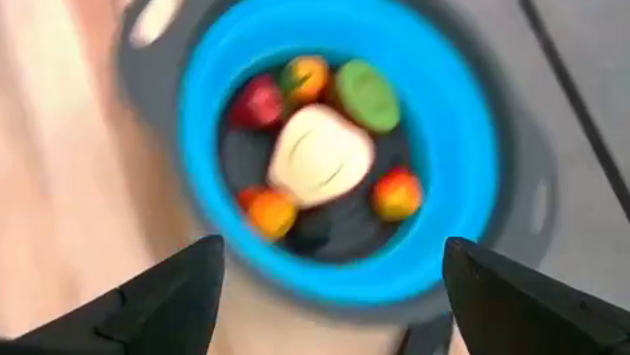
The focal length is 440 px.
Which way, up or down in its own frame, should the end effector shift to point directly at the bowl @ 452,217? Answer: down
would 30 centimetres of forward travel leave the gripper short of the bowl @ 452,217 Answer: no
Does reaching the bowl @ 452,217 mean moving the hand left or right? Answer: right
